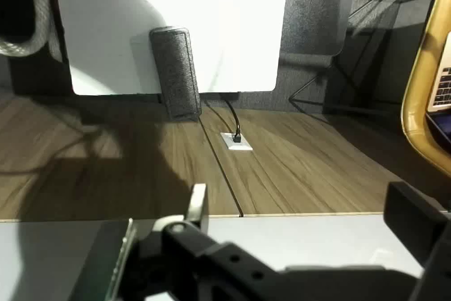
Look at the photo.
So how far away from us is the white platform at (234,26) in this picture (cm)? The camera is 46.1 cm from the white platform at (234,26).
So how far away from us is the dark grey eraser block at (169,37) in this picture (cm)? The camera is 44.5 cm from the dark grey eraser block at (169,37).
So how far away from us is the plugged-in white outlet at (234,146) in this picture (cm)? The camera is 111.2 cm from the plugged-in white outlet at (234,146).
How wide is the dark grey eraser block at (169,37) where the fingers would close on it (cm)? I'd estimate 5.2 cm.
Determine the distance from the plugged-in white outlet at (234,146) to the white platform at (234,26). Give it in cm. Roughly 66.6 cm in a straight line.
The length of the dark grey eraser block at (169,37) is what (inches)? I'd guess 5.0 in.
